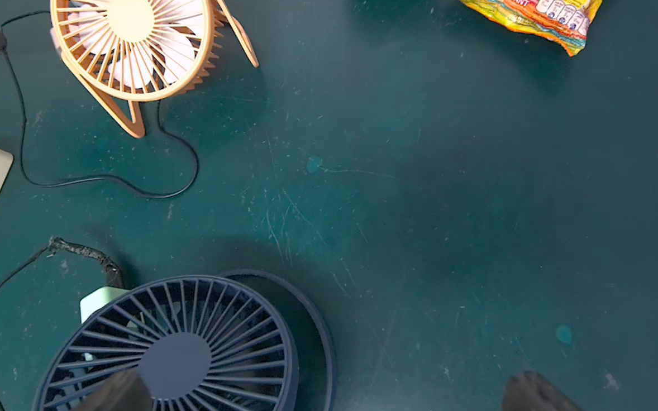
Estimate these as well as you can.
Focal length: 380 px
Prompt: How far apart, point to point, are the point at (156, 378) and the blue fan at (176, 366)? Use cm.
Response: about 1.1 cm

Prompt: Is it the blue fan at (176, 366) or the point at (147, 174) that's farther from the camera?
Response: the point at (147, 174)

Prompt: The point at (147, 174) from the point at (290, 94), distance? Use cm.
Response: about 16.2 cm

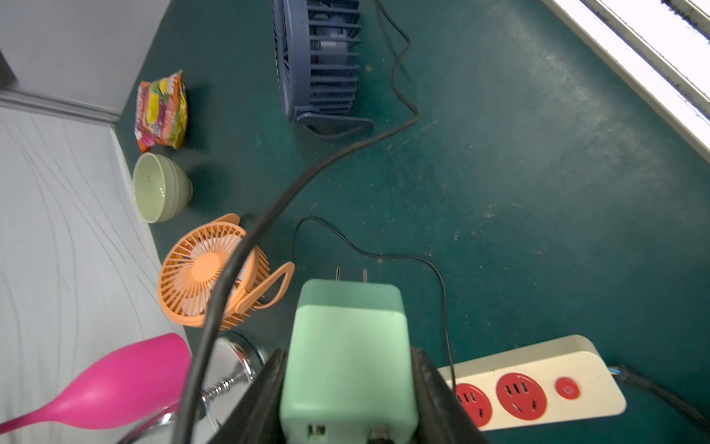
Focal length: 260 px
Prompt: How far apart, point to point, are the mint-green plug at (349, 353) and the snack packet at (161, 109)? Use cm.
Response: about 54.8 cm

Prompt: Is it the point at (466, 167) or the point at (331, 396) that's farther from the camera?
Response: the point at (466, 167)

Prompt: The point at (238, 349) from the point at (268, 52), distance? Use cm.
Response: about 43.7 cm

